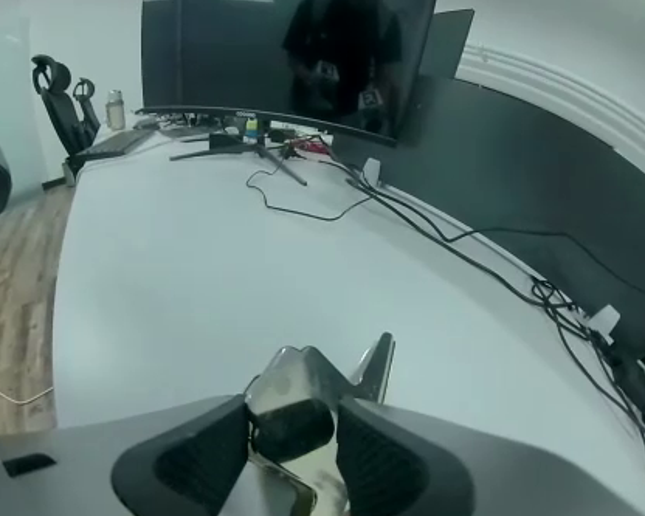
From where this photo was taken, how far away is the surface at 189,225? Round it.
Estimated at 26 cm.

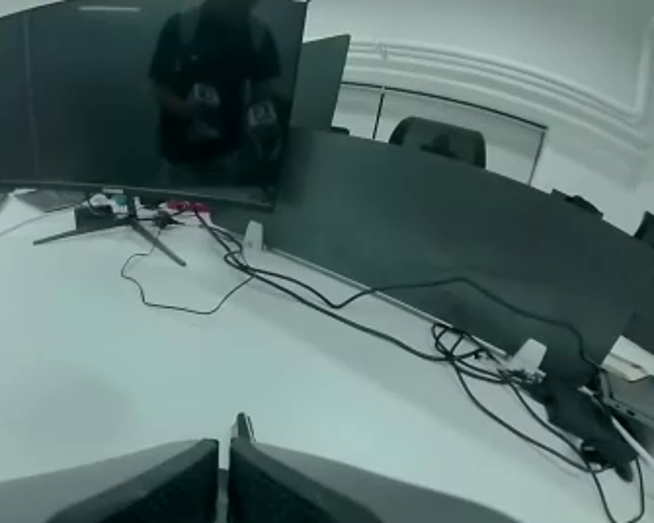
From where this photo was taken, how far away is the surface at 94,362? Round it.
Estimated at 23 cm.

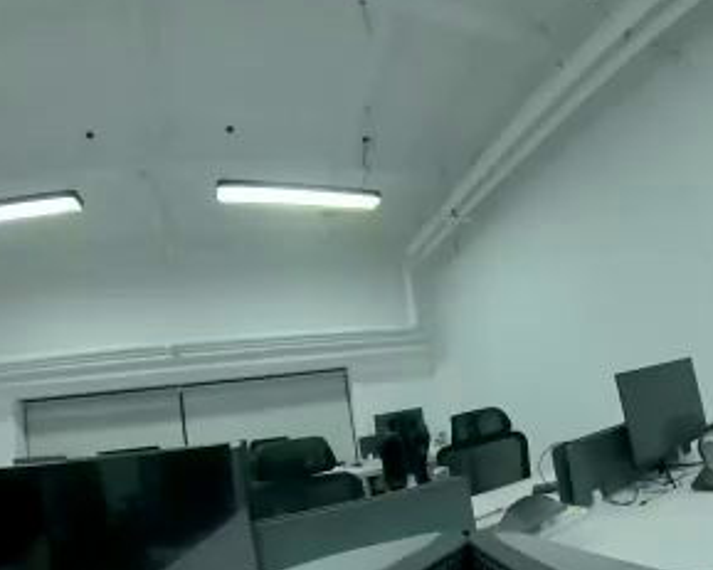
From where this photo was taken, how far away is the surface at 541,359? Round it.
Estimated at 251 cm.

